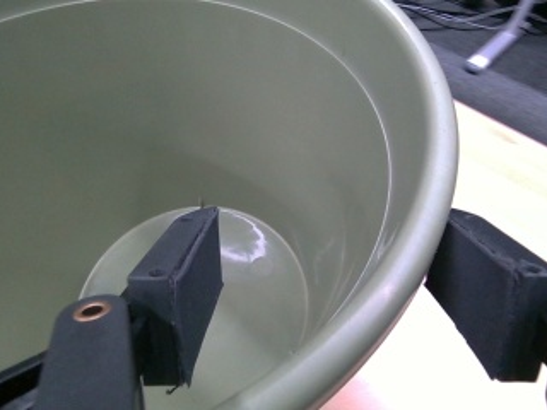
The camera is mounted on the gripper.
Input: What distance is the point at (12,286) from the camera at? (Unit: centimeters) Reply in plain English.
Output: Its depth is about 18.3 cm.
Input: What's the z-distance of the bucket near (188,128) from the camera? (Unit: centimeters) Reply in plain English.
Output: Depth: 20.2 cm.
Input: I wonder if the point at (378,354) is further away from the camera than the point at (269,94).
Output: yes
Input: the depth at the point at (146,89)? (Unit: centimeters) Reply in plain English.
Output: Looks like 19.4 cm.
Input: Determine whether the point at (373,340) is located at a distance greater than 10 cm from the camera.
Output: no
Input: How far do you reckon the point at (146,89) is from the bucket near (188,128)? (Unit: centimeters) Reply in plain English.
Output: About 2.8 cm.
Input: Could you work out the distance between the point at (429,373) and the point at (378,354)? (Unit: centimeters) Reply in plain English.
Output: I get 3.6 cm.
